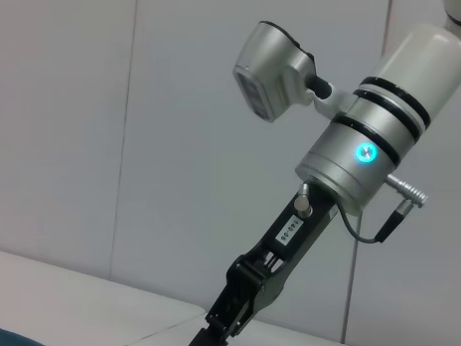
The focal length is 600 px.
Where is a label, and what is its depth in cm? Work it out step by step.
Location: (295, 223)
Endpoints: (280, 242), (298, 218)
Size in pixels = sqrt((298 - 280)^2 + (242 - 218)^2) = 30 px
Real size: about 2.5 cm
Depth = focal length * real size / size in pixels = 600 * 2.5 / 30 = 50.0 cm
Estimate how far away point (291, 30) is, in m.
0.830
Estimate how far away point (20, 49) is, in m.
1.042
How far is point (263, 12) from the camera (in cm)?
84.7
